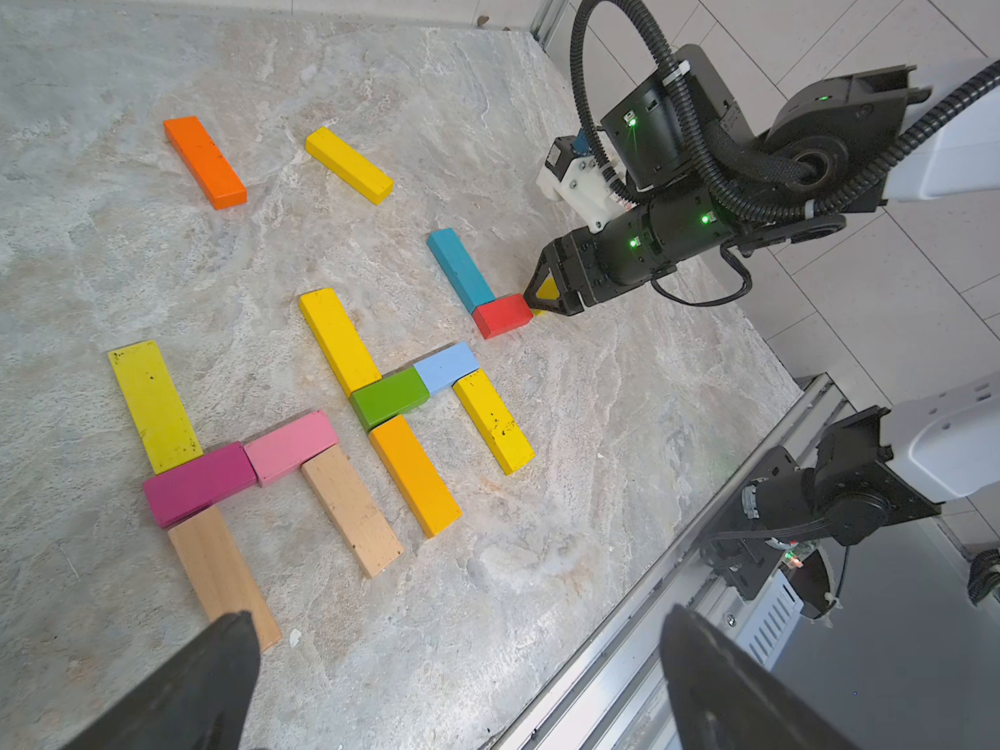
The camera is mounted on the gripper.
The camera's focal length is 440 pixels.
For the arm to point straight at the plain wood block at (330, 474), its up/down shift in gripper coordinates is 4.5 in down.
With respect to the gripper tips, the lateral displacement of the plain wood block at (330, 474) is 3.7 in left.
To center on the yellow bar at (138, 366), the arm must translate left.
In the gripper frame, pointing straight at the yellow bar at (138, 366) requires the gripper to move down.
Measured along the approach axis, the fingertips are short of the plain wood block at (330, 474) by 7.5 in.
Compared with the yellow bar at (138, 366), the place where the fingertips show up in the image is lower.
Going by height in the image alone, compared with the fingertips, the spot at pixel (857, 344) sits higher.
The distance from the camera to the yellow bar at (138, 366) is 11.6 in.
